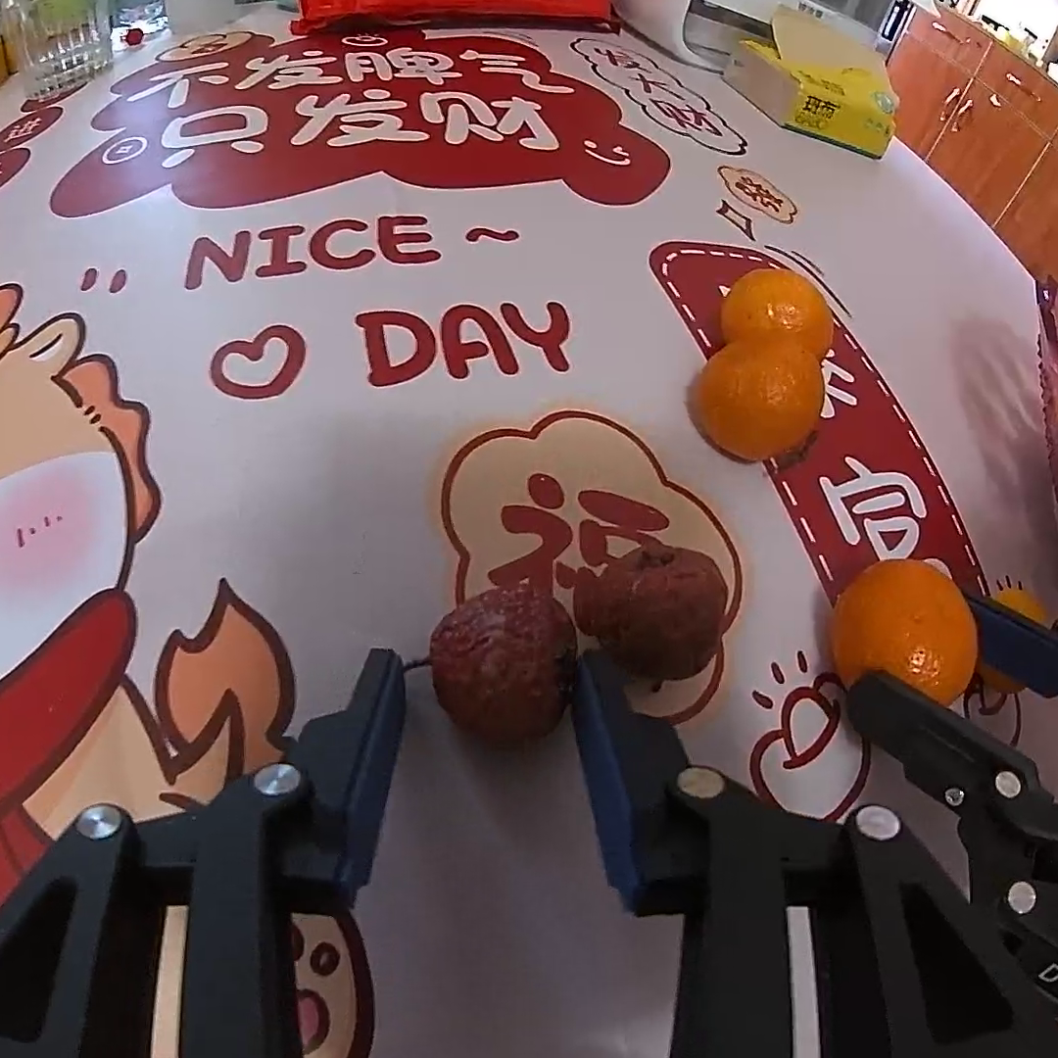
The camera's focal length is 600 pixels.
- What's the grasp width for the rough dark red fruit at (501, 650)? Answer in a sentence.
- Edge to edge, the rough dark red fruit at (501, 650) spans 0.028 m.
